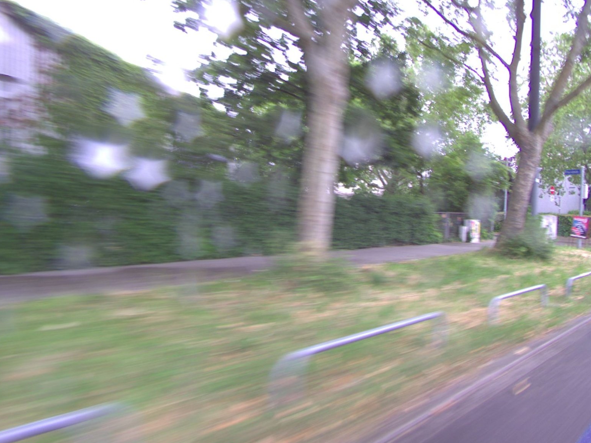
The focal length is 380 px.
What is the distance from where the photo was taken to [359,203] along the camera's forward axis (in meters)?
12.7

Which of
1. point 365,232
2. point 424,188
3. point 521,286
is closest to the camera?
point 521,286

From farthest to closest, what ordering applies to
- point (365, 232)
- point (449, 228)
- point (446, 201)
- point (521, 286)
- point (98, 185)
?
1. point (446, 201)
2. point (449, 228)
3. point (365, 232)
4. point (98, 185)
5. point (521, 286)

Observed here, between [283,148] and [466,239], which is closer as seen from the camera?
[283,148]

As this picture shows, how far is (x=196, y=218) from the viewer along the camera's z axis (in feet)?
30.2

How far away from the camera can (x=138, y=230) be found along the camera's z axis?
27.3ft

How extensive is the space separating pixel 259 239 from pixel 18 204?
203 inches

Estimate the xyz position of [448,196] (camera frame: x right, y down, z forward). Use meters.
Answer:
(7.49, -1.16, 18.15)

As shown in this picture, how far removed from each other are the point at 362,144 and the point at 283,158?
2384 millimetres

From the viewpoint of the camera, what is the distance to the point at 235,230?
32.2 ft

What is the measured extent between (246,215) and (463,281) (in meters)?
5.44

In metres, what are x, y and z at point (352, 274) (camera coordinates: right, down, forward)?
(1.08, 0.96, 7.08)

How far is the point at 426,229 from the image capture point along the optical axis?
1506 cm

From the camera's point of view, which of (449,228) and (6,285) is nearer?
(6,285)

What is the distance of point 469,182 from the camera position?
1745 cm

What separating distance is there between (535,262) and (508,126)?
4623mm

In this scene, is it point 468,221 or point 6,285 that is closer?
point 6,285

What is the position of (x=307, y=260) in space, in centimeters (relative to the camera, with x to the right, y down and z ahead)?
(21, 66, 662)

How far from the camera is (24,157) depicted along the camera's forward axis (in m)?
7.40

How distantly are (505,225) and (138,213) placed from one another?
1119cm

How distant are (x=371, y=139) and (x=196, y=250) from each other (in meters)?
5.62

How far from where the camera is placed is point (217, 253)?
9.43 metres

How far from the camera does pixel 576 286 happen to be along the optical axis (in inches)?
296
